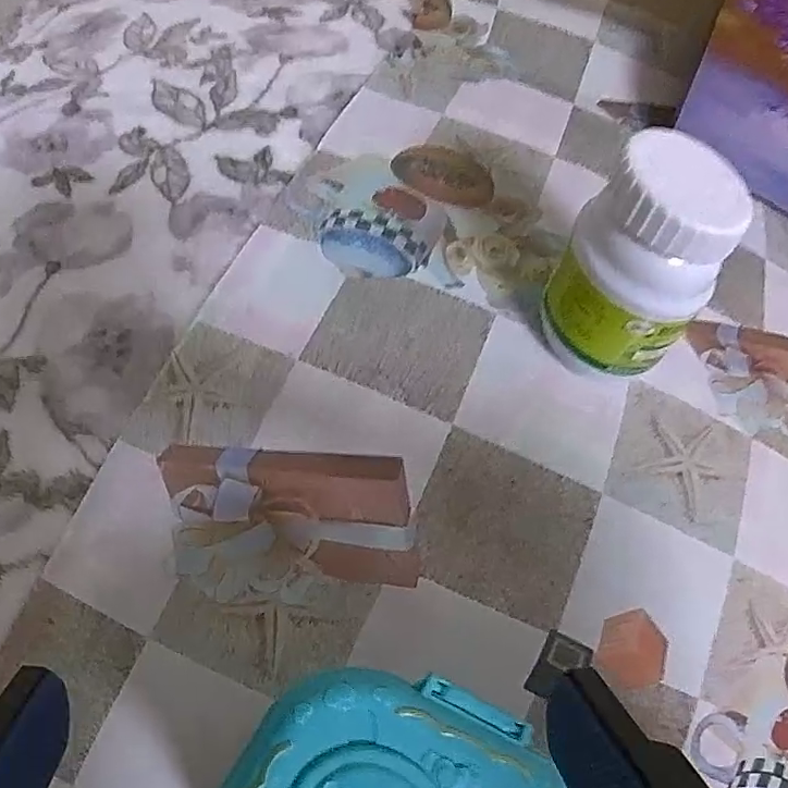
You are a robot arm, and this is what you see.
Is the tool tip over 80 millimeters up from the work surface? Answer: Yes.
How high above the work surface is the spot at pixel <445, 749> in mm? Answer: 87 millimeters.
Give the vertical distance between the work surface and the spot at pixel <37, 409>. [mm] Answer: 0 millimeters.
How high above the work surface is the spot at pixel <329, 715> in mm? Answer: 86 millimeters.
